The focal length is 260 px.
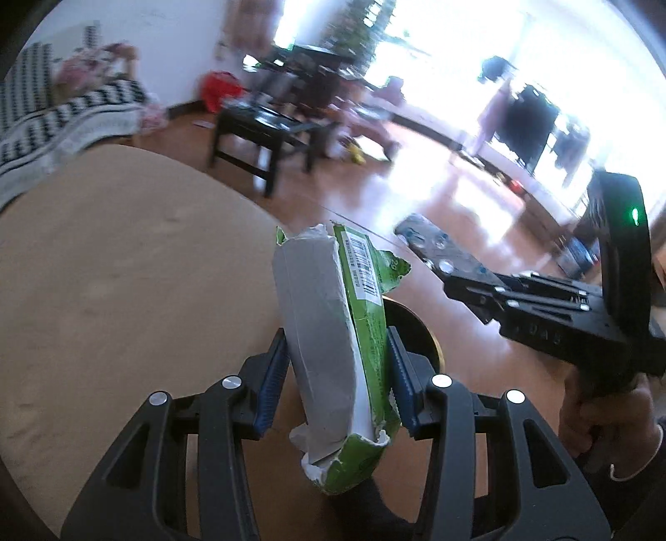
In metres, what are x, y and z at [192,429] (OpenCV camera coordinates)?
(-0.045, 0.050, 0.060)

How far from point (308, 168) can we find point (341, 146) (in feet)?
1.022

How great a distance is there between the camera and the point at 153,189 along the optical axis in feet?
0.798

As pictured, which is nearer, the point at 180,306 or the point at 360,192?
the point at 180,306

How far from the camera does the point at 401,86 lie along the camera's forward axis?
134.9 cm

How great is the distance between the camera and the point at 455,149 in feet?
7.986

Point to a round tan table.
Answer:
(104,258)

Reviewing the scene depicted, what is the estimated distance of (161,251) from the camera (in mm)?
196

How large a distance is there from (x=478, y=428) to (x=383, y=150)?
1.835m

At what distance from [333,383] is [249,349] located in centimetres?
9.8

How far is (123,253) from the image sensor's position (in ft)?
0.588

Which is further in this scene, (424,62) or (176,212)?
(424,62)

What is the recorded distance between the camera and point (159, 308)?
0.535 feet

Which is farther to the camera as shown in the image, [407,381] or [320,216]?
[320,216]

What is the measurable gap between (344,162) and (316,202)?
20.63 inches

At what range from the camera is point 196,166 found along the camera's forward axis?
3.497 ft

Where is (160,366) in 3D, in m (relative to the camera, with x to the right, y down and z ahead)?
(-0.118, 0.065, 0.136)

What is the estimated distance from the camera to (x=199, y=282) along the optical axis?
7.42 inches

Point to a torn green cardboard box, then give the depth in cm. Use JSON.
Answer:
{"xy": [333, 333], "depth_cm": 9.7}
